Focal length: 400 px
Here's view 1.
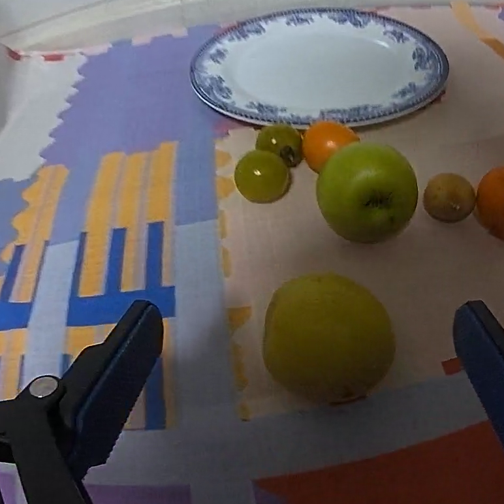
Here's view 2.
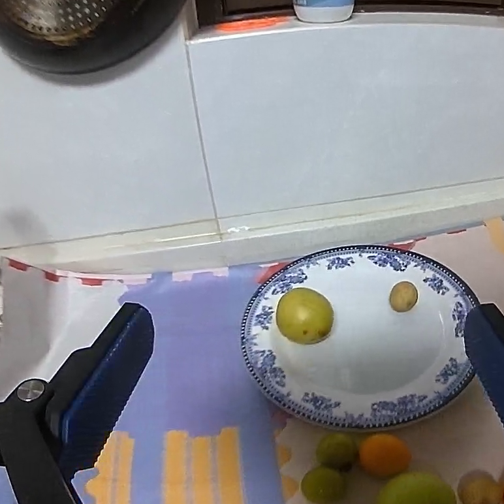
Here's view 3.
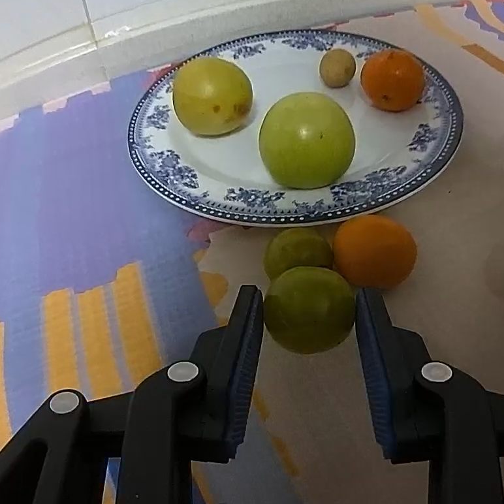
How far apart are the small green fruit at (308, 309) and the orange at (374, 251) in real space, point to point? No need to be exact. 2 inches
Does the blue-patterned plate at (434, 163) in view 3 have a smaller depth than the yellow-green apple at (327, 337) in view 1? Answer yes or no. no
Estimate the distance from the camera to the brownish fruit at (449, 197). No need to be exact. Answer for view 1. 8 inches
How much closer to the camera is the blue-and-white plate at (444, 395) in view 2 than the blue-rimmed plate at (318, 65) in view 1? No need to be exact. 3 inches
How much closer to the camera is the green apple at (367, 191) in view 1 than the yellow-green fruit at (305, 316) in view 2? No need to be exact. 5 inches
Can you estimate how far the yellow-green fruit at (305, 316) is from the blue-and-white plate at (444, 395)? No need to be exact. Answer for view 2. 5 inches
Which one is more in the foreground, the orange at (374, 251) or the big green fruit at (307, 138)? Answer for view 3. the orange
